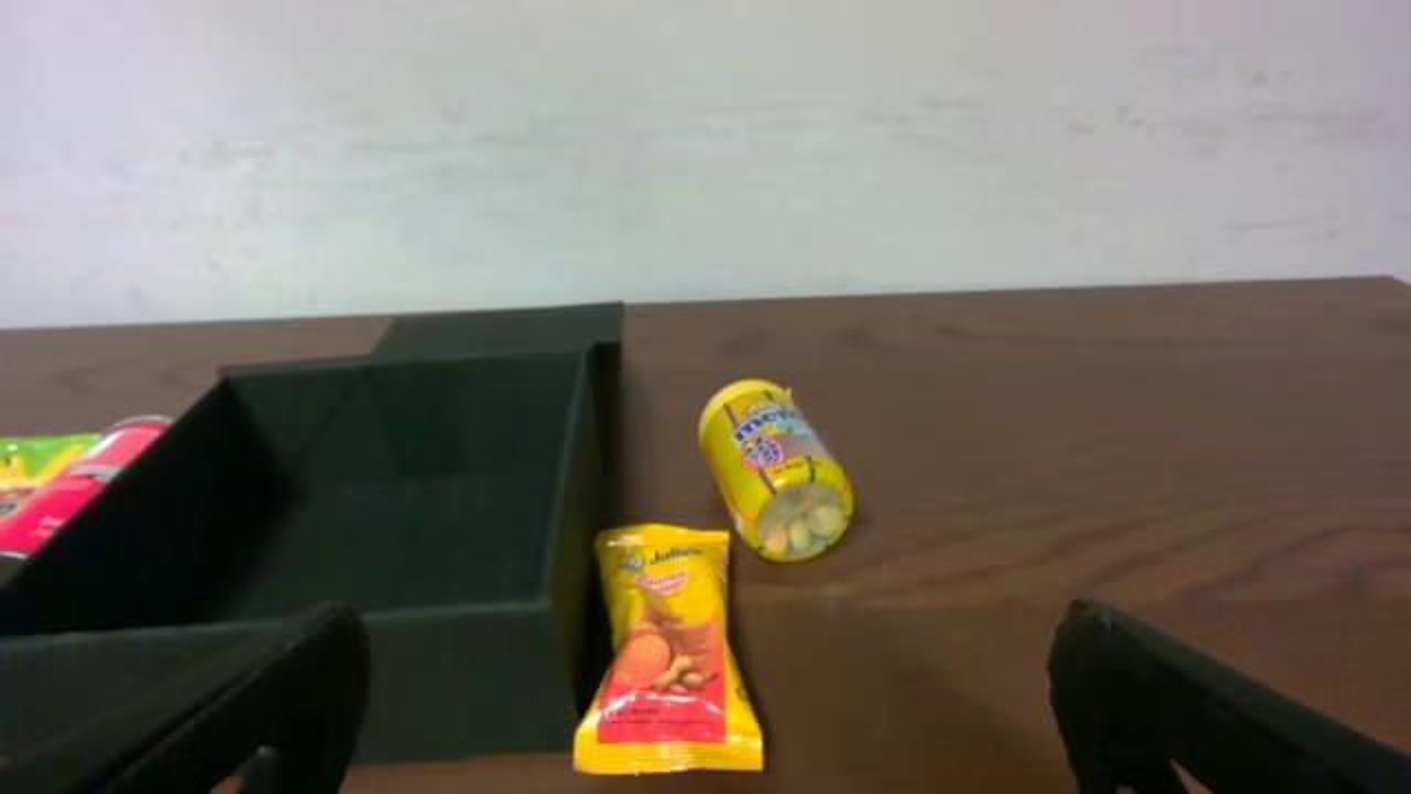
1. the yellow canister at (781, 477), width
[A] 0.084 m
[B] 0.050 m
B
